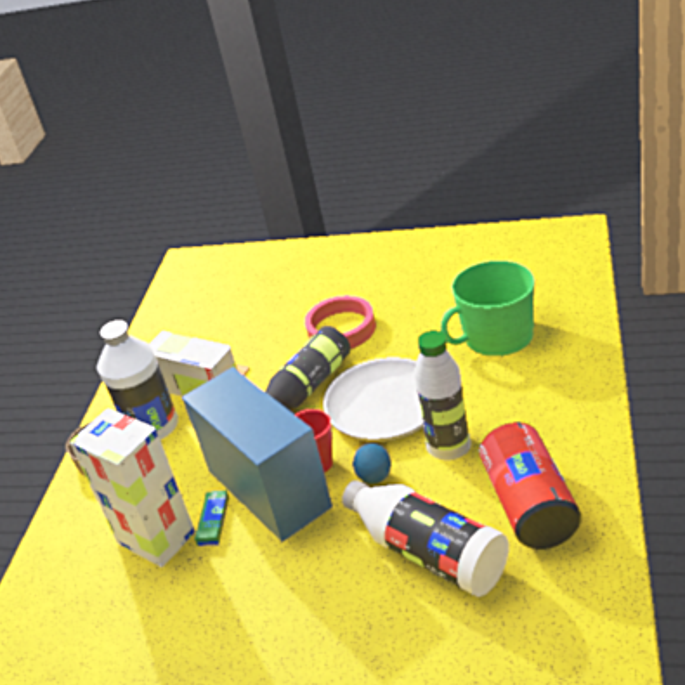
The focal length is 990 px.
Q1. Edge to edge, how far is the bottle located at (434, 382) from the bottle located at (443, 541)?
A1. 0.084 m.

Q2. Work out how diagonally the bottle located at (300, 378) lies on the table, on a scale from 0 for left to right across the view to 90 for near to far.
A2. 55°.

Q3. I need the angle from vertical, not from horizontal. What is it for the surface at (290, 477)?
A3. 0°.

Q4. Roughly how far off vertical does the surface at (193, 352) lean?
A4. 89°.

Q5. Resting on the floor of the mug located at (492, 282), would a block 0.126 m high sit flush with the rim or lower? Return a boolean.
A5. False

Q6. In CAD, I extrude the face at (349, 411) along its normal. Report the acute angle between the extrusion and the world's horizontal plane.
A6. 89°.

